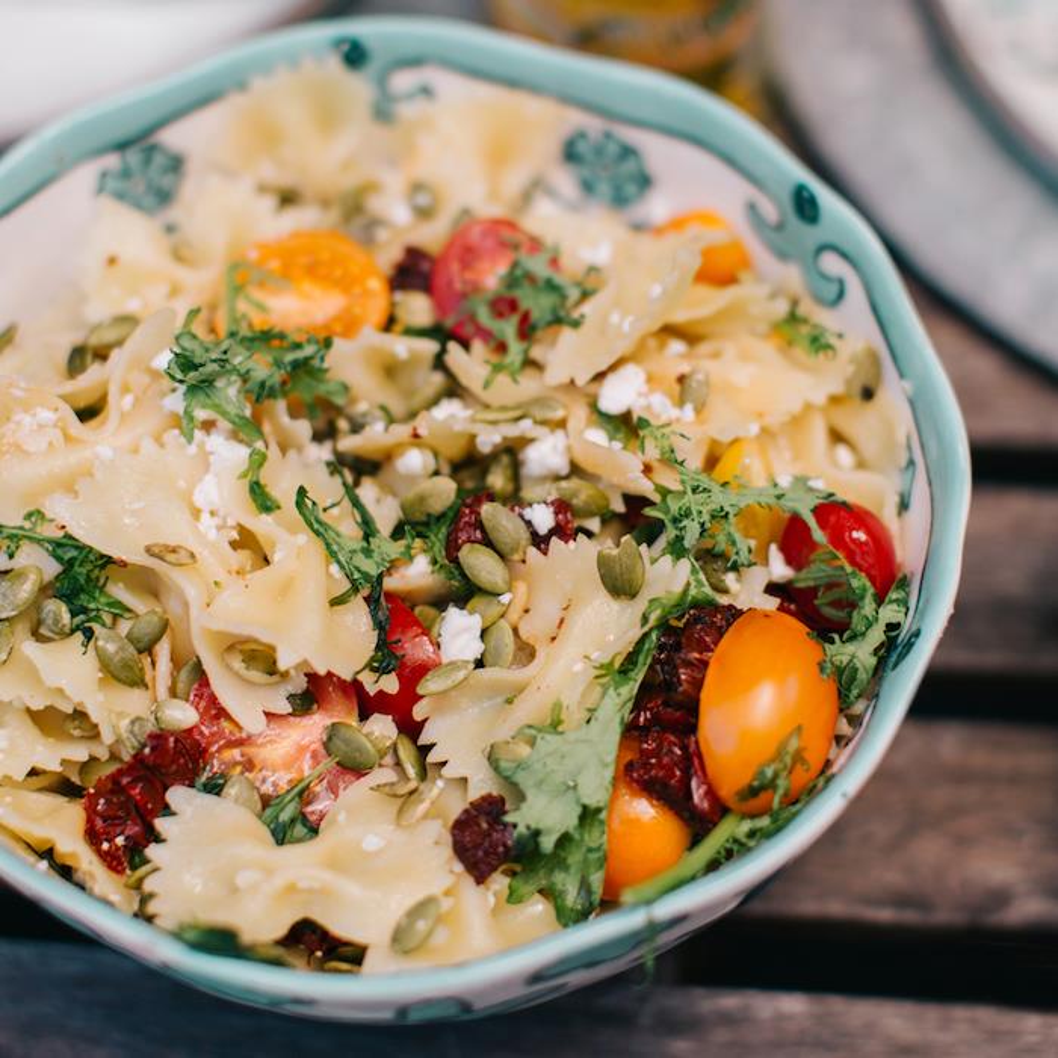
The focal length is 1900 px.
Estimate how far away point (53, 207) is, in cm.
36.5
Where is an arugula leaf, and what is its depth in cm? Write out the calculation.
Position in the image: (576, 788)
Endpoints: (519, 903), (670, 597)
Apparent size = sqrt((670 - 519)^2 + (903 - 597)^2) = 341 px
Physical size: about 5.3 cm
Distance from the camera = focal length * physical size / apparent size = 1900 * 5.3 / 341 = 29.5 cm
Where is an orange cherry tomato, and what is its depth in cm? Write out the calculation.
Position in the image: (765, 706)
Endpoints: (747, 813), (779, 612)
Apparent size = sqrt((779 - 747)^2 + (813 - 612)^2) = 204 px
Physical size: about 3.2 cm
Distance from the camera = focal length * physical size / apparent size = 1900 * 3.2 / 204 = 29.8 cm
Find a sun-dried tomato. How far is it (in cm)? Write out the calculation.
Position in the image: (138, 795)
Endpoints: (95, 851), (186, 733)
Apparent size = sqrt((186 - 95)^2 + (851 - 733)^2) = 149 px
Physical size: about 2.4 cm
Distance from the camera = focal length * physical size / apparent size = 1900 * 2.4 / 149 = 30.6 cm
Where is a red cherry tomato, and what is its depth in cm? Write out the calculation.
Position in the image: (407, 668)
Endpoints: (398, 727), (407, 606)
Apparent size = sqrt((407 - 398)^2 + (727 - 606)^2) = 121 px
Physical size: about 2.0 cm
Distance from the camera = focal length * physical size / apparent size = 1900 * 2.0 / 121 = 31.4 cm
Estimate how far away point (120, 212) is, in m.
0.367
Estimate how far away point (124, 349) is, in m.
0.334
